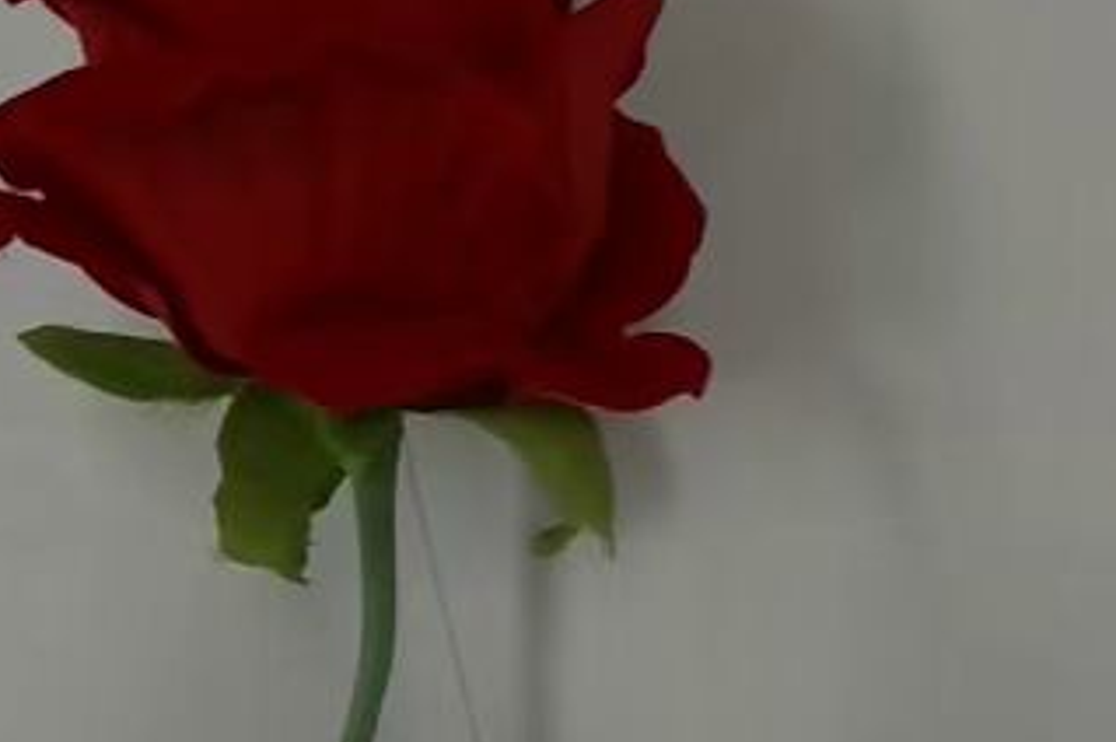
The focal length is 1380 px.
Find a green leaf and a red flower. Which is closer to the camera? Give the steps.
Green leaf: pixel (278, 470), depth: about 16.0 cm
Red flower: pixel (337, 113), depth: about 13.2 cm
Comparison: 13.2 < 16.0
Answer: red flower
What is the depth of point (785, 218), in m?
0.189
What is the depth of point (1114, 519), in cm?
18.0
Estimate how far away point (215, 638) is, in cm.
21.2
